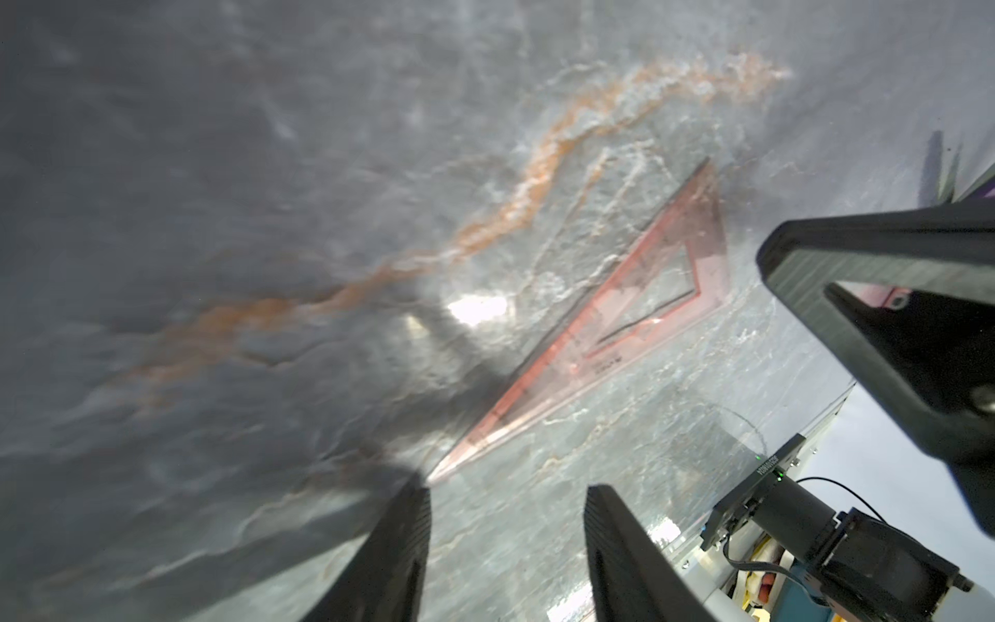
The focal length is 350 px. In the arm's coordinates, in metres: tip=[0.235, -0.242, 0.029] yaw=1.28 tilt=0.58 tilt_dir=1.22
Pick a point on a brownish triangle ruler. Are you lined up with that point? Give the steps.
Brownish triangle ruler: at (602, 342)
Spot straight below the gripper: (476, 466)
Offset right in the picture ≈ 0.048 m
Offset up in the picture ≈ 0.026 m
Picture right, in the arm's axes = (cos(yaw), sin(yaw)) = (cos(1.28), sin(1.28)) = (0.287, 0.958)
Picture up, in the arm's axes = (-sin(yaw), cos(yaw)) = (-0.958, 0.287)
Move = offset right × picture right + offset up × picture up = 0.048 × (0.287, 0.958) + 0.026 × (-0.958, 0.287) = (-0.011, 0.053) m
New position = tip + move = (0.235, -0.242) + (-0.011, 0.053) = (0.224, -0.189) m
Length of the move = √((-0.011)² + 0.053²) = 0.054 m
Lined up (within 0.02 m)? 0.054 ≥ 0.02, so no
